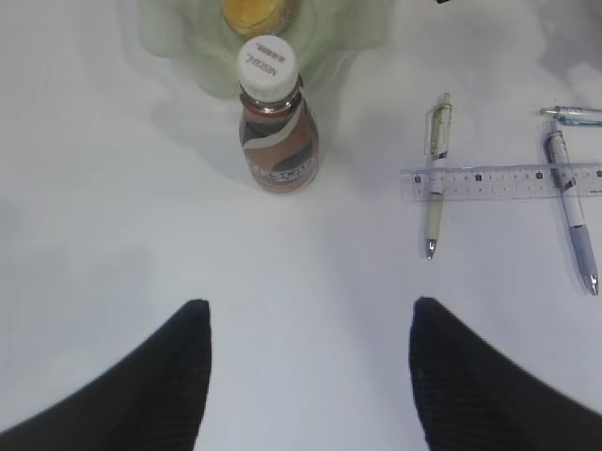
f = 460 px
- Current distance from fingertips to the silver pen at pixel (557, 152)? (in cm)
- 35.5 centimetres
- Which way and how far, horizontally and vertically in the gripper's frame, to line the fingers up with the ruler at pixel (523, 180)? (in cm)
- right 18.2 centimetres, down 4.5 centimetres
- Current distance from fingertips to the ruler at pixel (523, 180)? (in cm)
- 33.3 centimetres
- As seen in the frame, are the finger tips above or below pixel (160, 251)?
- below
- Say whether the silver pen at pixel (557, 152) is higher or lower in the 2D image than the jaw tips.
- higher
